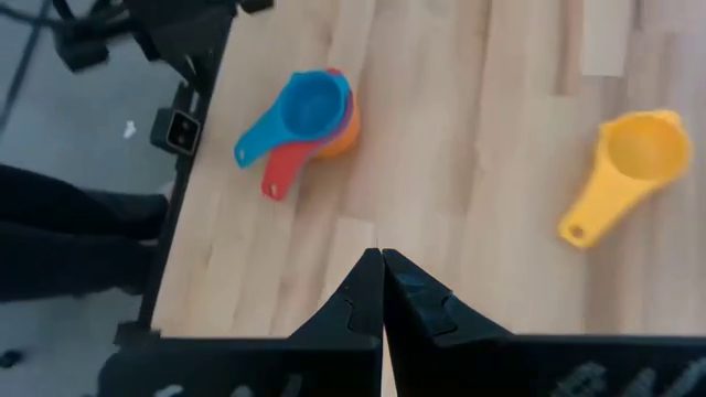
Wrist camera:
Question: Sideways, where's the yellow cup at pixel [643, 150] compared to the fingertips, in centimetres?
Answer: right: 26.1

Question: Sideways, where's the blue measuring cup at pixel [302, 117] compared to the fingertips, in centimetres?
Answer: left: 6.0

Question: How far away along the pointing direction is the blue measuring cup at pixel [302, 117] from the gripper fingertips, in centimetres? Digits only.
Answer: 28.1

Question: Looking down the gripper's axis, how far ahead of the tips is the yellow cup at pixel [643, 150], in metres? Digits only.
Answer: 0.228

